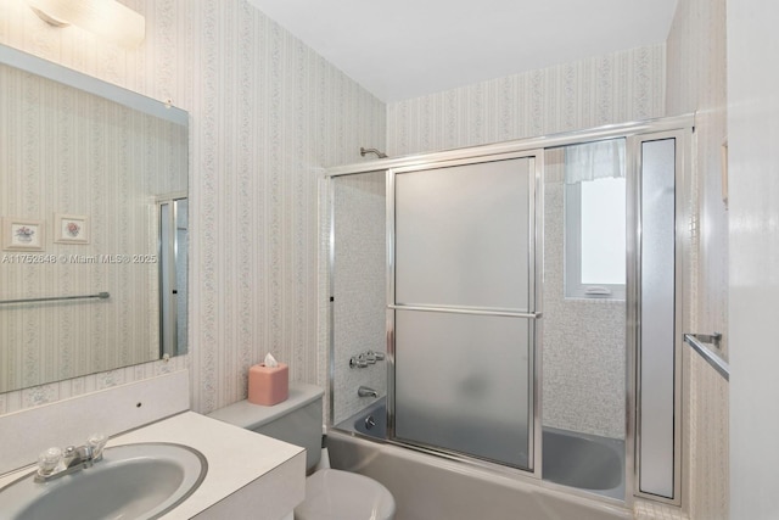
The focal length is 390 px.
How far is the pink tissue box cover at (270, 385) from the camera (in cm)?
165.7
